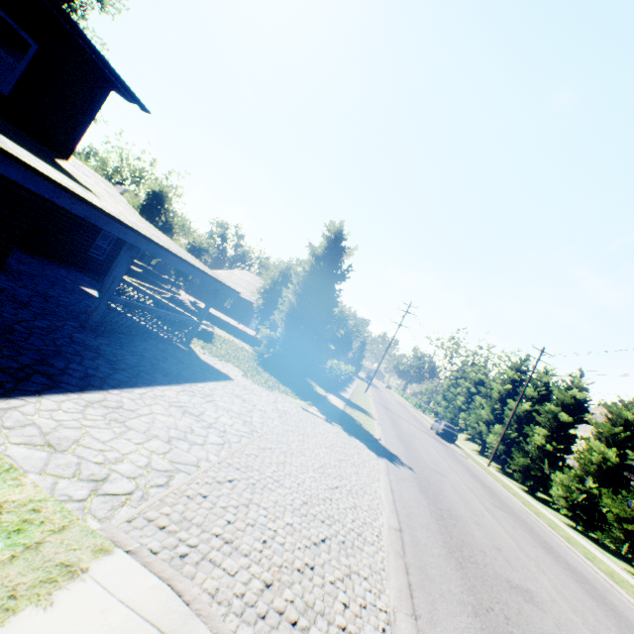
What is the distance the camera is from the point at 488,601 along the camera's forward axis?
557 cm

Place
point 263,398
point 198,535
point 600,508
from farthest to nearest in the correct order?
point 600,508 → point 263,398 → point 198,535

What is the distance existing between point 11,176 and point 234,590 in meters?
6.77

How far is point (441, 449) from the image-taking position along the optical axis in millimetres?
23656

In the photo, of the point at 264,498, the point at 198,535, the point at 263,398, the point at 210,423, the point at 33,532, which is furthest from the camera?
the point at 263,398

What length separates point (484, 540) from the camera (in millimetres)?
8648

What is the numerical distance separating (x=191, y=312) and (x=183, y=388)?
8.96 meters

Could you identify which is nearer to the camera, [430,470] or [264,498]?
[264,498]

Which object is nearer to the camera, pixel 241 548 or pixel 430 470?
pixel 241 548

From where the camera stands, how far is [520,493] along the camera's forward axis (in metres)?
21.6

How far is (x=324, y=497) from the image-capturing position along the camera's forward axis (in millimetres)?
6027

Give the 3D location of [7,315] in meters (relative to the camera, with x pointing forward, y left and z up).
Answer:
(6.80, 6.65, 0.03)

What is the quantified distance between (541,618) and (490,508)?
773 cm

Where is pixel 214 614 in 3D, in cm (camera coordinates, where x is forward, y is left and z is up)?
(275, 89, -258)

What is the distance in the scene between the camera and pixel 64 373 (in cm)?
566

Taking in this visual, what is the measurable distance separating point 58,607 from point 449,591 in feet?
18.2

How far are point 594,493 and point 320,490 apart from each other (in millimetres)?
22225

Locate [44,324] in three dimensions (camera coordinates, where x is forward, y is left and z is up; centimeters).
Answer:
(738, 635, -17)

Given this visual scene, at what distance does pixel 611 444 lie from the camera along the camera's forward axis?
20.0 metres

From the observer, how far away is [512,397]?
116 feet

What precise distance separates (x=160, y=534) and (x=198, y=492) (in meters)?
1.01

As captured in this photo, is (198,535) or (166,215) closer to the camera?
(198,535)

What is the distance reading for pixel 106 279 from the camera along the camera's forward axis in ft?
47.4
